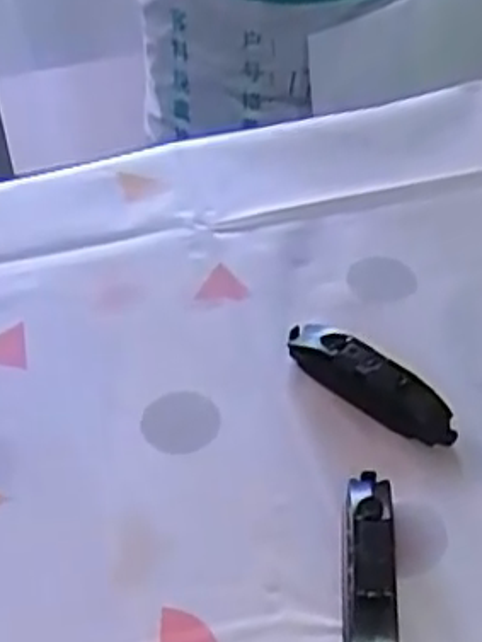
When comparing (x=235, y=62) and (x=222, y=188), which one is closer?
(x=222, y=188)

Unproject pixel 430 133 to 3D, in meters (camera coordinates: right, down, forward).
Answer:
(0.101, -0.100, 0.517)

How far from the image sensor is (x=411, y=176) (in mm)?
495

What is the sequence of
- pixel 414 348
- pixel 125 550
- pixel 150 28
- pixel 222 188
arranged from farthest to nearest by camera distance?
pixel 150 28 → pixel 222 188 → pixel 414 348 → pixel 125 550

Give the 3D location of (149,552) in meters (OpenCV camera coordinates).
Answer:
(-0.034, 0.086, 0.350)

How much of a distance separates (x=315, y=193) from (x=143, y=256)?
9.3cm

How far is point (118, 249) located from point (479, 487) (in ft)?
0.658

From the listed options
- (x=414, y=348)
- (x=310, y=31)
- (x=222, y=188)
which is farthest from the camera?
(x=310, y=31)

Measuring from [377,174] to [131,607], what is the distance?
10.18 inches

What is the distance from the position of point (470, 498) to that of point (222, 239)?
178mm

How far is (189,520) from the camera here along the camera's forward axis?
0.359 meters

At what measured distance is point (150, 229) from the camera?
46.7cm

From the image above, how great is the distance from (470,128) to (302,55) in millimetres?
458

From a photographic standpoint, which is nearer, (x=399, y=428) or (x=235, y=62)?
(x=399, y=428)

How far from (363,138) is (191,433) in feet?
0.683

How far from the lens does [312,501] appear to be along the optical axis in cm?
36.3

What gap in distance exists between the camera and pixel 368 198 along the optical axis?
0.481 m

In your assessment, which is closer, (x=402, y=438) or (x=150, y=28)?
(x=402, y=438)

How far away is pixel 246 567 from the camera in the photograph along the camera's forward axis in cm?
34.5

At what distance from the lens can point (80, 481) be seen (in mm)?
368

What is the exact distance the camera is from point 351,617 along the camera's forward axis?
321 millimetres

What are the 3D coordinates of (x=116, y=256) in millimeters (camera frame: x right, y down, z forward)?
(-57, -29, 452)

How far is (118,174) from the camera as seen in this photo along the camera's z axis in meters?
0.497
